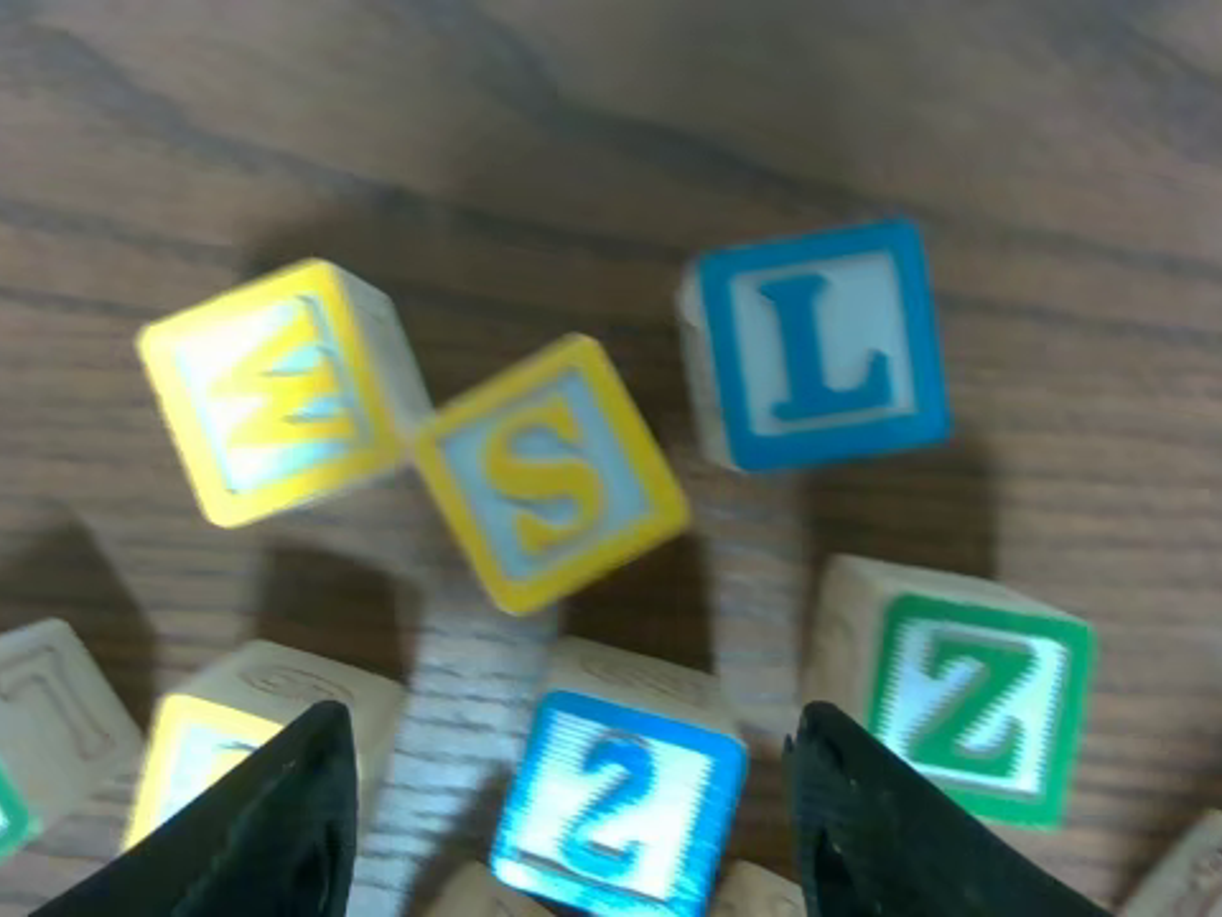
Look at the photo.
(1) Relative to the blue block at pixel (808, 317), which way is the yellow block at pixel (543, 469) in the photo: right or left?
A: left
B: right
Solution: A
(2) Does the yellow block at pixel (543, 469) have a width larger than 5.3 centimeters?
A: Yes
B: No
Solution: B
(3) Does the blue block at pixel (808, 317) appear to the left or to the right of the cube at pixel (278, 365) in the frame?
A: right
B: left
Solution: A
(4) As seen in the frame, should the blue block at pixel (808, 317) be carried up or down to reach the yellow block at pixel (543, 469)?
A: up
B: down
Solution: B
